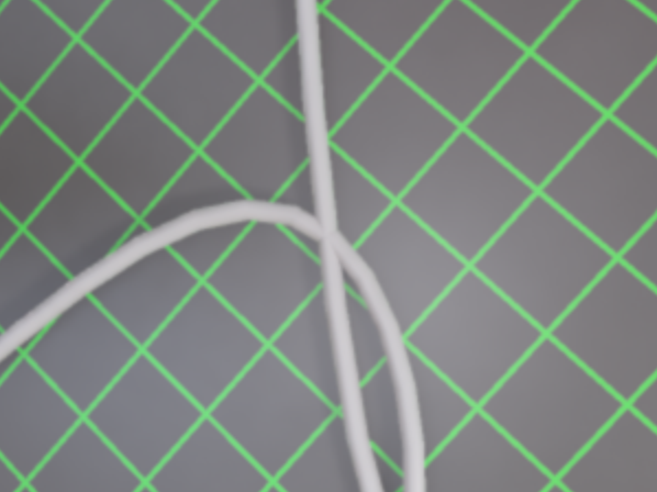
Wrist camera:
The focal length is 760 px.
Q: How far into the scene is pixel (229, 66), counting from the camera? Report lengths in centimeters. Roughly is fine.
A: Its depth is about 22 centimeters.
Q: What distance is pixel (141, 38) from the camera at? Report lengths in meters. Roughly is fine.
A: Pixel (141, 38) sits about 0.23 meters away.
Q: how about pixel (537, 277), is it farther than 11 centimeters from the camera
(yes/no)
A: Yes
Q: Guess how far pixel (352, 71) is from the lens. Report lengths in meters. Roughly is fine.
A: Around 0.21 meters.
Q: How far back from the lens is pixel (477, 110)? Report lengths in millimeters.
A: The depth is 203 millimeters.
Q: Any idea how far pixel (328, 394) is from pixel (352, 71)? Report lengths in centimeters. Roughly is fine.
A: They're about 9 centimeters apart.
